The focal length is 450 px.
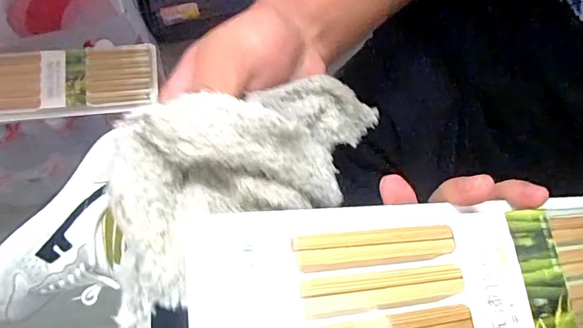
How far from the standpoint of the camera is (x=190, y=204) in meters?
0.204

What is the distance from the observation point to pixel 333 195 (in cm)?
25.0

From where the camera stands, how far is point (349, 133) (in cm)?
26.9

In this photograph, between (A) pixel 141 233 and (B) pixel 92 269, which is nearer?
(A) pixel 141 233

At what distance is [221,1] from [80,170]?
59.6 centimetres

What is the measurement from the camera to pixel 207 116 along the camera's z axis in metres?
0.203

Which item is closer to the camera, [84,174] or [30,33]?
[84,174]

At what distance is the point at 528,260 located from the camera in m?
0.222

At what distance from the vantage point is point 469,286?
8.07 inches

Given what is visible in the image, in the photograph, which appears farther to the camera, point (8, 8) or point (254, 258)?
point (8, 8)

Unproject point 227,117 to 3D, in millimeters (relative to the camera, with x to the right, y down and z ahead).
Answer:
(-30, -21, 207)

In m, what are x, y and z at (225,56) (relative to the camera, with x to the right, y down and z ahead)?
(-0.033, -0.053, 0.221)

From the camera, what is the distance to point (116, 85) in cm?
67.1

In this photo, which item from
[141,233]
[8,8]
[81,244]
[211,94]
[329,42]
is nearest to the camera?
[141,233]

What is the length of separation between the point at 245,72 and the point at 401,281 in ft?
0.404

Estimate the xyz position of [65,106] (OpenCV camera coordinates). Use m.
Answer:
(-0.334, -0.084, 0.657)

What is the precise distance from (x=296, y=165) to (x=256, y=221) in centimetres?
5.4

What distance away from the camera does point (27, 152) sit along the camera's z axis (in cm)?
71.7

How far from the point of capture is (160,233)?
188mm

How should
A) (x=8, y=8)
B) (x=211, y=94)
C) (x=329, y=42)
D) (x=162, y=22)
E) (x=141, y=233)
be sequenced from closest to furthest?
1. (x=141, y=233)
2. (x=211, y=94)
3. (x=329, y=42)
4. (x=8, y=8)
5. (x=162, y=22)

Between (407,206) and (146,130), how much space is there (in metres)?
0.128

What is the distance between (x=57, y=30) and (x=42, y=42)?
0.120ft
